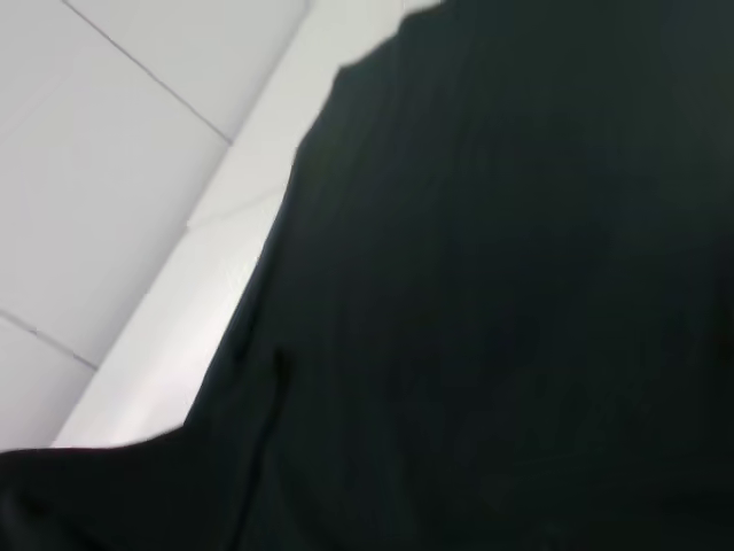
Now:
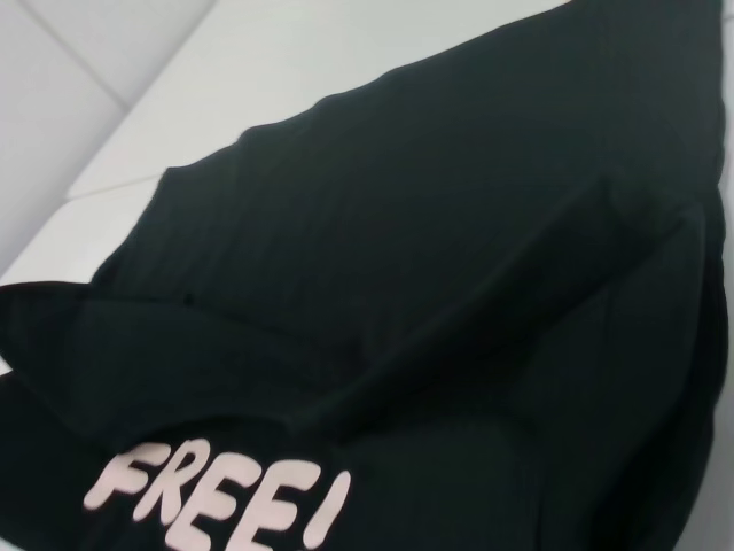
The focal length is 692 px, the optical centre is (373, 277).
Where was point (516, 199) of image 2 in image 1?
[590, 161]
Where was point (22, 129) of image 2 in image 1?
[141, 175]
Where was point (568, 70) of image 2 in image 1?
[628, 36]
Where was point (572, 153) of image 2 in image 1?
[639, 111]
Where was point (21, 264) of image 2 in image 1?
[154, 294]
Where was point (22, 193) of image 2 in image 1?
[147, 232]
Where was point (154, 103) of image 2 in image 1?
[251, 136]
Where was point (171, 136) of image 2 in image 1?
[270, 161]
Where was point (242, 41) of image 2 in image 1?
[323, 66]
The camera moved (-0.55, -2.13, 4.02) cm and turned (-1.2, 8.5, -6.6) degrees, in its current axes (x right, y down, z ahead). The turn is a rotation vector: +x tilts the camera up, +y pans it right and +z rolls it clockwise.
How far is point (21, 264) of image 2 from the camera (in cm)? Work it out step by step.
In image 1: (154, 294)
Lens distortion: small
With the camera's turn undone = (154, 294) rotated by (1.2, -8.5, 6.6) degrees = (35, 247)
Disparity in y = 247 - 264 = -17 px
Pixels from centre = 247 - 277 = -30 px
Depth = (focal length * move down - pixels from centre * move ahead) / disparity = (692 * (-2.13) - (-30) * 4.02) / (-17) = (-1473.96 - (-120.6)) / (-17) = -1353.36 / (-17) = 79.6 cm
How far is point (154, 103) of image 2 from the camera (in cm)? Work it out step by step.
In image 1: (251, 136)
Lens distortion: small
With the camera's turn undone = (251, 136) rotated by (1.2, -8.5, 6.6) degrees = (160, 96)
Disparity in y = 96 - 103 = -7 px, too small to triangulate
Estimated depth: about 94.2 cm
